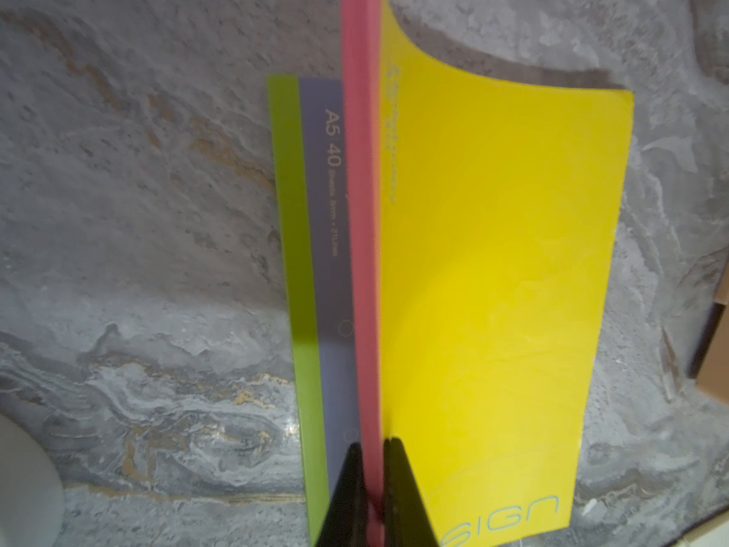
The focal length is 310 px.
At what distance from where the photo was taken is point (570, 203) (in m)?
0.132

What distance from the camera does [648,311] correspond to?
0.159 meters

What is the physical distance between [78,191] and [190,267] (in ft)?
0.126

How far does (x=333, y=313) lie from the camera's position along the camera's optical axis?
0.405 ft

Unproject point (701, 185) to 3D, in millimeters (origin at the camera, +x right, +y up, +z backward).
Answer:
(170, 42, -148)

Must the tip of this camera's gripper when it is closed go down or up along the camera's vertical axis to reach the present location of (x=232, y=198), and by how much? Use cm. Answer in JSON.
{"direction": "up", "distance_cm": 7.7}

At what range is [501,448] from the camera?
0.501 ft

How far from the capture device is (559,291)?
0.463ft

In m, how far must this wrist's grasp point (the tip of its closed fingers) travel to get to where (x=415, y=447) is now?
0.051

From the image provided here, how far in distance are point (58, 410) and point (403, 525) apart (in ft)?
0.425

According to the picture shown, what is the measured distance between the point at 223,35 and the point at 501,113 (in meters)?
0.100

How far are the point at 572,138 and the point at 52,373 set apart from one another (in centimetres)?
21.5

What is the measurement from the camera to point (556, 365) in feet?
0.492

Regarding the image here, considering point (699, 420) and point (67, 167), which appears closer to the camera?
point (67, 167)

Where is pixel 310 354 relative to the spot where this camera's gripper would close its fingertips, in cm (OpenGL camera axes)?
(-2.6, 2.1, -3.2)

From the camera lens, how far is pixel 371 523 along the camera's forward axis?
3.03 inches

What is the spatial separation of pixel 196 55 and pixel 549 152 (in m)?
0.133

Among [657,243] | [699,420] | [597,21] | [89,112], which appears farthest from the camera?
[699,420]

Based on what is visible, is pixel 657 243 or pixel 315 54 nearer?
pixel 315 54

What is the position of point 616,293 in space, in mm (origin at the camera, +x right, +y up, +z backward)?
(130, -10, -152)

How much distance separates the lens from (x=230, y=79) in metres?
0.102

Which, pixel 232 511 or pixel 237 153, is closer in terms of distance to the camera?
pixel 237 153

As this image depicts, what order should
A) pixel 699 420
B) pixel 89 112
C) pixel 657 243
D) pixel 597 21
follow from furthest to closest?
1. pixel 699 420
2. pixel 657 243
3. pixel 597 21
4. pixel 89 112

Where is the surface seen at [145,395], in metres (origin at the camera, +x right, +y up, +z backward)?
(-0.083, -0.043, -0.118)

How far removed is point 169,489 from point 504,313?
0.521ft

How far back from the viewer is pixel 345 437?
13.7cm

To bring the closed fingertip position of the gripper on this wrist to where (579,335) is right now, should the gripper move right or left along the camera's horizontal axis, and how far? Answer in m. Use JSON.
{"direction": "right", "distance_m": 0.106}
